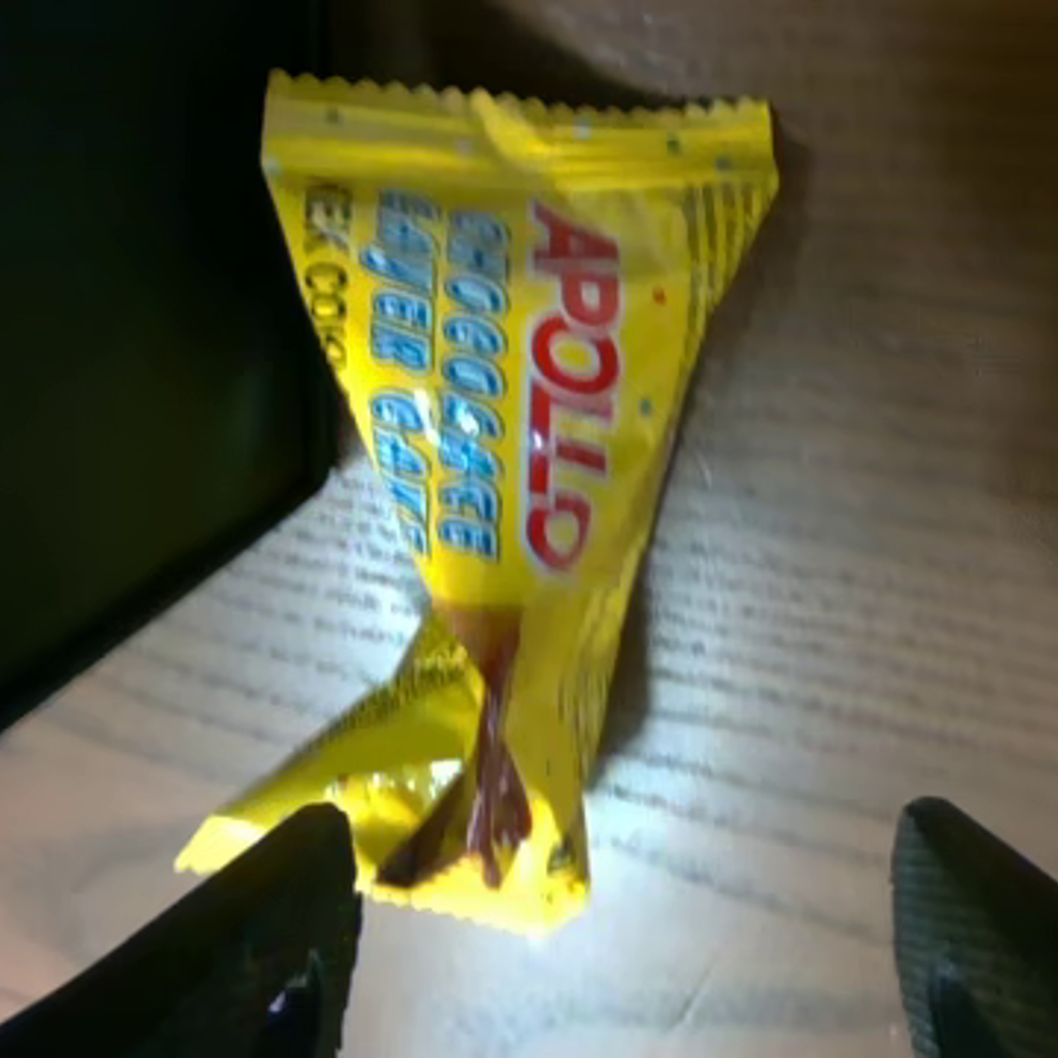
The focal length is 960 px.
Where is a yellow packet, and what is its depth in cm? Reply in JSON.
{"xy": [518, 233], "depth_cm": 9.2}
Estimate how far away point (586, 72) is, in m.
0.108
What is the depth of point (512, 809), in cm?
10.4
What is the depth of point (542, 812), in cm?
10.6
